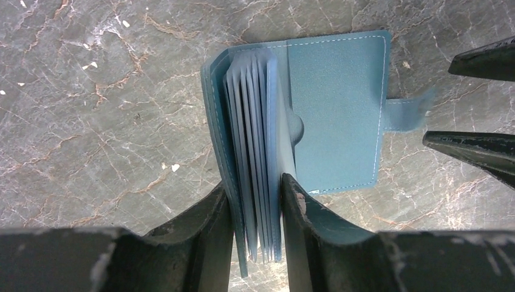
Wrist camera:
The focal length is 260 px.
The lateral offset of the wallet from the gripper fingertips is three centimetres right.
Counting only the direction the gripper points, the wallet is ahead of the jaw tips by four centimetres.
